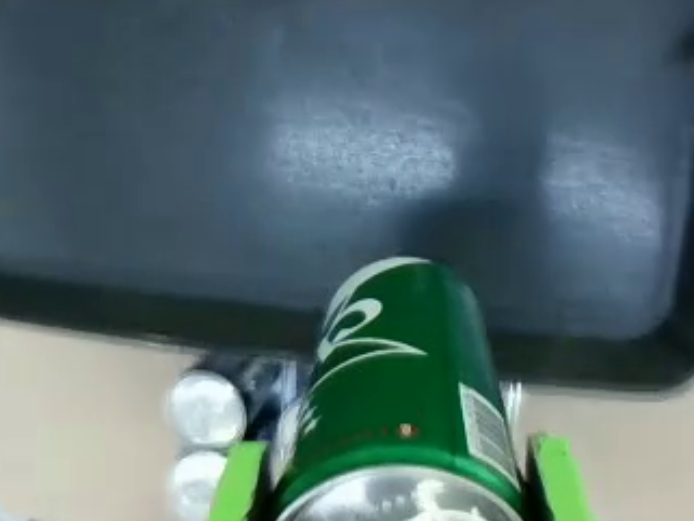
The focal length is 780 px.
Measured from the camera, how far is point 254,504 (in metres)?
0.127

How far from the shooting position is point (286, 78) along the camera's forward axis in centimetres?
33.6

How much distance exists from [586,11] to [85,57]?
0.751ft

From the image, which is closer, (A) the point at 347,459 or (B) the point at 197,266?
(A) the point at 347,459

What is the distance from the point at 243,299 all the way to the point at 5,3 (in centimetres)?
19.0

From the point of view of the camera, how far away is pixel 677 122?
311 millimetres

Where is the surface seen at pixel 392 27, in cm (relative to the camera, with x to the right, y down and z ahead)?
(1.8, -9.9, 32.4)

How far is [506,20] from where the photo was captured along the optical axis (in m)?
0.315

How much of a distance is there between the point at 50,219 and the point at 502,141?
22.0 centimetres

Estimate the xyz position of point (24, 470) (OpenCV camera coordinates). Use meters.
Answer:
(-0.290, 0.187, 0.649)

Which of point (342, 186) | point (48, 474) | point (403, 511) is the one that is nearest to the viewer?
point (403, 511)

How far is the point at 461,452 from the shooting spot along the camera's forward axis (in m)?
0.123

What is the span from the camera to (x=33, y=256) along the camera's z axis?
1.243ft

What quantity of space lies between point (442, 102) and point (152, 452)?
420mm

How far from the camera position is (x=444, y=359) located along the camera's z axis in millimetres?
161

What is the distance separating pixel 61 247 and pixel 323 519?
0.295m

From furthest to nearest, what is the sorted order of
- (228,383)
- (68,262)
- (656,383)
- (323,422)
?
(228,383) → (68,262) → (656,383) → (323,422)

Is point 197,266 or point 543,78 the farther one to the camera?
point 197,266

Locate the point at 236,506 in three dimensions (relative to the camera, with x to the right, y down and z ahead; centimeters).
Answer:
(-1.8, 4.0, 12.4)

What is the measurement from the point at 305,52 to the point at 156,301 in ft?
0.437

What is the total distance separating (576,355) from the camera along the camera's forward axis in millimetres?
328

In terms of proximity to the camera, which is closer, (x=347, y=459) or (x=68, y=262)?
(x=347, y=459)

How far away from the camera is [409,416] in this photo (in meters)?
0.134
